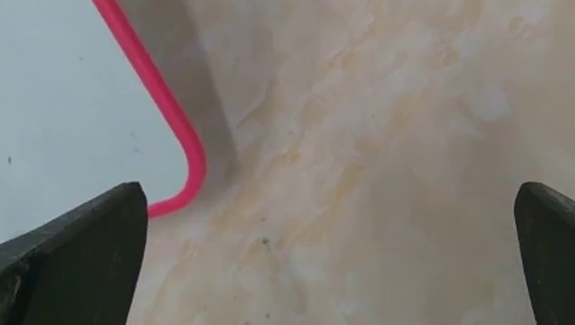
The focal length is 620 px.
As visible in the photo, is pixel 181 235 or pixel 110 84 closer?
pixel 110 84

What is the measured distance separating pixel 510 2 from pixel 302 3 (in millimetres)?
95

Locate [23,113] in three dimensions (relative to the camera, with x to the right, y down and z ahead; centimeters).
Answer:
(-10.3, -2.0, 25.1)

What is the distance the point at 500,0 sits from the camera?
224mm

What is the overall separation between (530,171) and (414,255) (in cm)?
5.0

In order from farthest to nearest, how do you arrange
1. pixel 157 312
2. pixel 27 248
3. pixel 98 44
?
pixel 157 312
pixel 98 44
pixel 27 248

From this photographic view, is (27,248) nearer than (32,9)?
Yes

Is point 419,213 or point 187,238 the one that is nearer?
point 419,213

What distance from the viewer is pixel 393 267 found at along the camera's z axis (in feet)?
0.734

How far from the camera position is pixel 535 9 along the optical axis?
0.216 metres

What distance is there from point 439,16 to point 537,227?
131 millimetres

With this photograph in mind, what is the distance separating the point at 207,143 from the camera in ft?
0.940

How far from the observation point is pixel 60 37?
22.5cm

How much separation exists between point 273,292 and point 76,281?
5.64 inches

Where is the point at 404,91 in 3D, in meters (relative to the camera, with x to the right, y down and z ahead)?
(0.046, -0.028, 0.237)

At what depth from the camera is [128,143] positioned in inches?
9.44

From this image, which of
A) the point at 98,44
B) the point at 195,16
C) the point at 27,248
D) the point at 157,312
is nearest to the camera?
the point at 27,248

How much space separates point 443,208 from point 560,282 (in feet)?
0.339

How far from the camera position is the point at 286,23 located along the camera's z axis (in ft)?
0.913

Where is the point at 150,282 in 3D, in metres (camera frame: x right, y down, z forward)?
(-0.060, 0.052, 0.284)

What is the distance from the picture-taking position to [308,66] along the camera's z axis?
26.6 centimetres

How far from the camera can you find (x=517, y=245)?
0.660 feet
